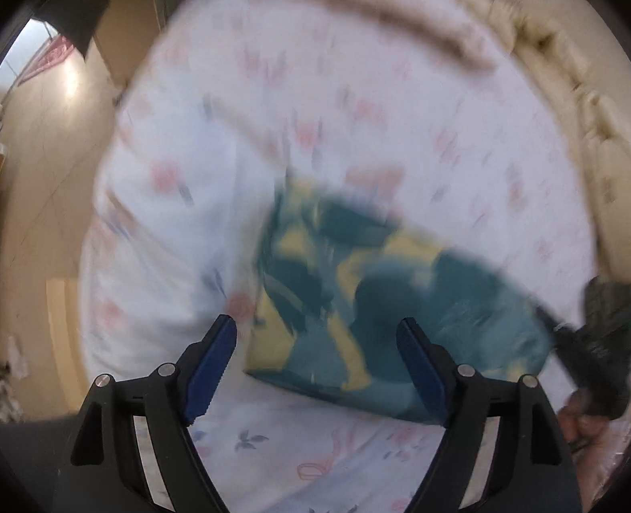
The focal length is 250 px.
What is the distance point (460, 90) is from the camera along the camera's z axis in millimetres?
263

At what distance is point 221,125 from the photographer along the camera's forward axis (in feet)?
0.515

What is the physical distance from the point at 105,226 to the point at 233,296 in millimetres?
105

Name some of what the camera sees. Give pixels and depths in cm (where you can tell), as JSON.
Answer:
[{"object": "floor", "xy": [69, 85]}, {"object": "pants", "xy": [394, 302], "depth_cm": 15.6}, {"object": "cream quilt", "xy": [575, 96]}]

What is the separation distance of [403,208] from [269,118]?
13.0 centimetres

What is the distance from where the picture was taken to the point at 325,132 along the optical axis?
186 mm

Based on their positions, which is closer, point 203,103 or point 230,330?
point 230,330

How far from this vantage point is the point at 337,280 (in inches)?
6.03

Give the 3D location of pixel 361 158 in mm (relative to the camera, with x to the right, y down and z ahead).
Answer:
(38, -81, 193)

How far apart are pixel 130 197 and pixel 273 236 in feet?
0.338

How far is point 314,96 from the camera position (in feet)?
0.618

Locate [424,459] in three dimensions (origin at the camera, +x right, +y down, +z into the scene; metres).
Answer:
(0.098, 0.181, 0.155)

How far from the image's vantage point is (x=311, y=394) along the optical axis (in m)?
0.145

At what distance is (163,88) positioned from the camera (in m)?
0.148

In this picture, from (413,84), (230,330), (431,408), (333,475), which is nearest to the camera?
(431,408)

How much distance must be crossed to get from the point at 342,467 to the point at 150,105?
1.069 ft

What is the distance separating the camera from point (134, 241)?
128 mm
